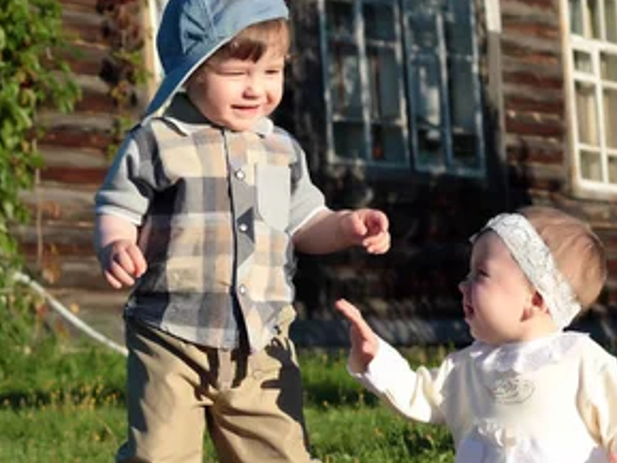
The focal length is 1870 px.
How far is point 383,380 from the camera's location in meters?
4.52

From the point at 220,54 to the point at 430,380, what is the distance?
3.13 feet

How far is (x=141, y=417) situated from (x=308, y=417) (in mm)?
3966

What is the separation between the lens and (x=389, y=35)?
14.4 m

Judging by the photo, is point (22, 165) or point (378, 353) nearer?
point (378, 353)

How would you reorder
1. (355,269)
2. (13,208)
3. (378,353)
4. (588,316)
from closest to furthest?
(378,353), (13,208), (355,269), (588,316)

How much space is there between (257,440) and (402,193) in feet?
31.7

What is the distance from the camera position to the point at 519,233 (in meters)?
4.48

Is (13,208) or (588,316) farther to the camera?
(588,316)

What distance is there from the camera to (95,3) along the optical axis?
39.2ft

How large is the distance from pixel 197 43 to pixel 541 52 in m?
11.6

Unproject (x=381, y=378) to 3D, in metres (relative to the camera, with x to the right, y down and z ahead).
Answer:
(0.18, 0.36, 4.51)

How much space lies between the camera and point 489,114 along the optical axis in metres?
15.3

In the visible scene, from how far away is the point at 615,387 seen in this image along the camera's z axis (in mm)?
4388

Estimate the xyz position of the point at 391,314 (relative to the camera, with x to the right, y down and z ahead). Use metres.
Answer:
(0.63, 0.63, 14.19)

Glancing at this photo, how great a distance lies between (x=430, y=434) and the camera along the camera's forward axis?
287 inches

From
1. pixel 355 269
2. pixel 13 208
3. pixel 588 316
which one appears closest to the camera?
pixel 13 208

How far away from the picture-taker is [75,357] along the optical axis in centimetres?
1114

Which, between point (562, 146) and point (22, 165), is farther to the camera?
point (562, 146)

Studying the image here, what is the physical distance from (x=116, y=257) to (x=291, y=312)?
0.64 metres

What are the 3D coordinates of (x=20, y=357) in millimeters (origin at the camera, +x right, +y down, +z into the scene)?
(-1671, 730, 10867)

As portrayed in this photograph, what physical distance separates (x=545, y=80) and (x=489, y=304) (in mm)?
11696

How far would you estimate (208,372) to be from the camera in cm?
457
